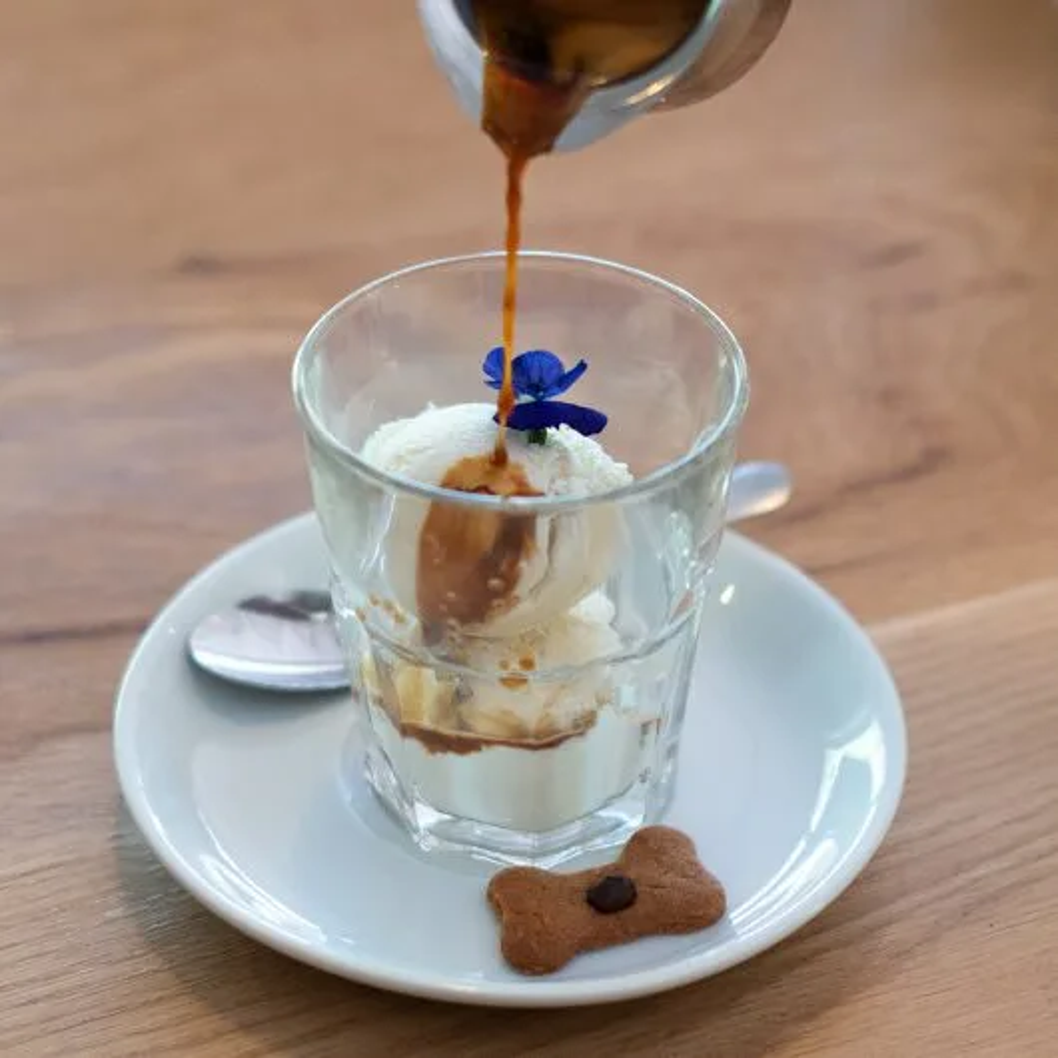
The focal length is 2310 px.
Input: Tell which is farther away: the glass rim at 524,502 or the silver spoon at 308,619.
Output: The silver spoon.
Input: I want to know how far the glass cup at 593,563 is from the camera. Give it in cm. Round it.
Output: 42 centimetres.
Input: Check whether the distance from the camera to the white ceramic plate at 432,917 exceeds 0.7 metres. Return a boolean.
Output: False
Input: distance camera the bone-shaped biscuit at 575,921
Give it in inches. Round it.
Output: 16 inches.
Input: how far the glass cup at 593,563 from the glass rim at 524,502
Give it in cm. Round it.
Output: 3 centimetres.
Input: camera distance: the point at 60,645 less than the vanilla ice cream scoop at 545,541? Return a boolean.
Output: False
